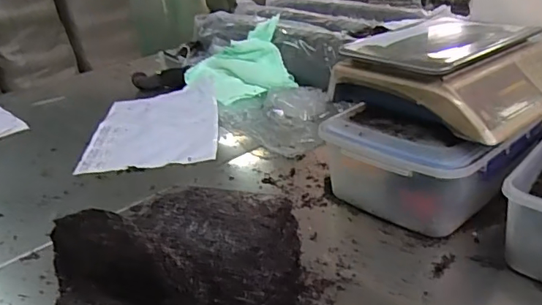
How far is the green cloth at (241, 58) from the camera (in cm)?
146.3
